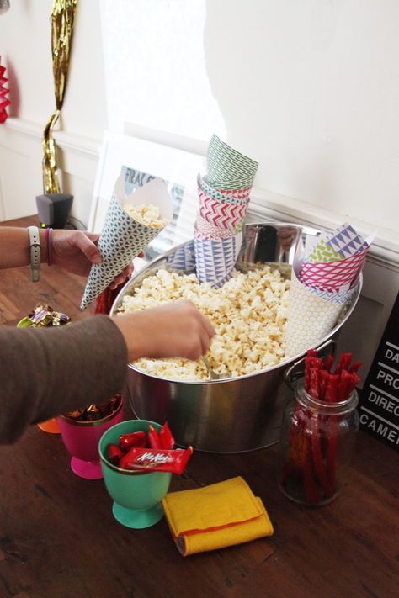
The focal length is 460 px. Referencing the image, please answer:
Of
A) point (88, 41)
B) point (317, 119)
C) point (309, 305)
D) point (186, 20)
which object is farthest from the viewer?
point (88, 41)

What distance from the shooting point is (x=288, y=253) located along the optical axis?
40.1 inches

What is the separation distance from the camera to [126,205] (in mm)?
939

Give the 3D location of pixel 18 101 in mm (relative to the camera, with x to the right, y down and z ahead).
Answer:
(-760, -829, 1928)

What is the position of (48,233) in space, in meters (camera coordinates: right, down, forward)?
(-0.34, -0.15, 1.04)

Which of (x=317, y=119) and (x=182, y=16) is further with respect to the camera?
(x=182, y=16)

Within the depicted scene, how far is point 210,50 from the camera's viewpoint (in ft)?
3.71

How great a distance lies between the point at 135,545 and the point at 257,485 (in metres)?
0.22

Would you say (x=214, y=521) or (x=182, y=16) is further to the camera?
(x=182, y=16)

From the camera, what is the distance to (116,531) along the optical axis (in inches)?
26.4

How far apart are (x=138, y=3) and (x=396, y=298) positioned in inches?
41.7

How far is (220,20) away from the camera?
1.08 metres

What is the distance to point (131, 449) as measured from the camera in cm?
65

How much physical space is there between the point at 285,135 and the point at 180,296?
43cm

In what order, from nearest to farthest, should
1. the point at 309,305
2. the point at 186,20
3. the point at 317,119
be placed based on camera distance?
the point at 309,305 → the point at 317,119 → the point at 186,20

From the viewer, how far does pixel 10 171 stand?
7.14 ft

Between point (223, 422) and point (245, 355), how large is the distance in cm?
14

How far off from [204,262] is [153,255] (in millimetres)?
334

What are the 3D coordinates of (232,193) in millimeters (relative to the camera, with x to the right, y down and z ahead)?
(68, -216, 946)

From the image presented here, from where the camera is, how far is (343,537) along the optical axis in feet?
2.27

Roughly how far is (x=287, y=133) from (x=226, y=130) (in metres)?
0.20

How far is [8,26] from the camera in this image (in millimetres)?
1801
